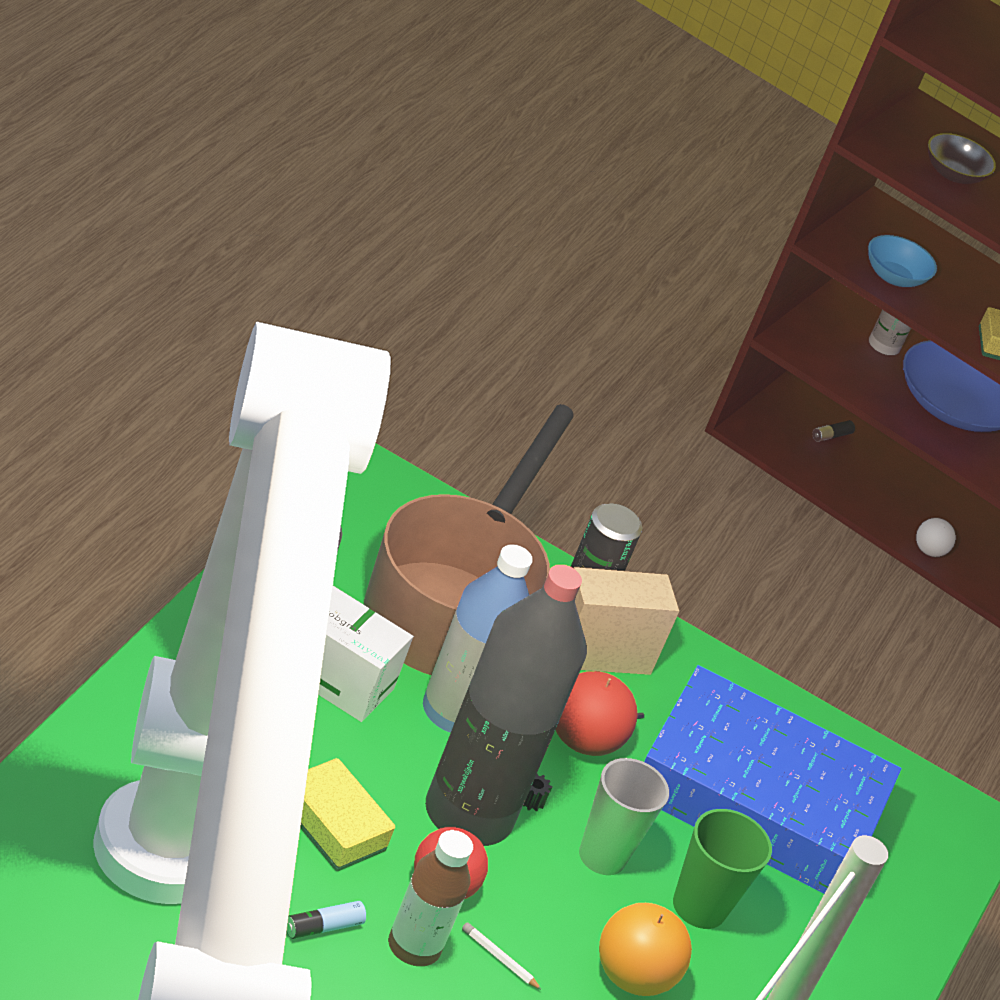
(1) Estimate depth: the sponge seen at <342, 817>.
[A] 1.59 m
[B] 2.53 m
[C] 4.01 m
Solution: [B]
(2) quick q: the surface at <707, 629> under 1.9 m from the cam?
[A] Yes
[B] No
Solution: [B]
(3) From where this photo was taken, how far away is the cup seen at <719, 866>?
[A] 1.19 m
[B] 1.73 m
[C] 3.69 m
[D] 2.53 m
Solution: [D]
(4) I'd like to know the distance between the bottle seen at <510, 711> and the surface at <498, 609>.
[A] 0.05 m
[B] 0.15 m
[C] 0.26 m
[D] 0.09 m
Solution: [B]
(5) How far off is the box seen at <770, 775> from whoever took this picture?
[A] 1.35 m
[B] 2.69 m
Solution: [B]
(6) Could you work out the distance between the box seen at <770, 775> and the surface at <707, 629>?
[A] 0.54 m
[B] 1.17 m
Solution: [B]
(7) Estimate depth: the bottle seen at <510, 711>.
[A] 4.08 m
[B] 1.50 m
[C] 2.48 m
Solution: [C]
